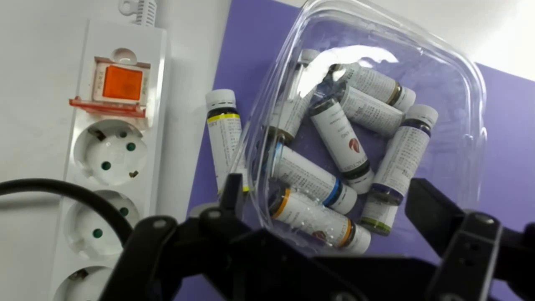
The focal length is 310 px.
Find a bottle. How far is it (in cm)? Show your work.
Position in the image: (223, 138)
Opposite edges: (210, 143), (240, 138)
Span in pixels = √((240 − 210)² + (143 − 138)²) = 30 px
Actual span ≈ 2.1 cm
Depth = focal length × actual span / span in pixels = 310 × 2.1 / 30 = 21.7 cm
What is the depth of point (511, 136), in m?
0.304
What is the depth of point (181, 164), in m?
0.229
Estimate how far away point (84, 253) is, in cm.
17.6
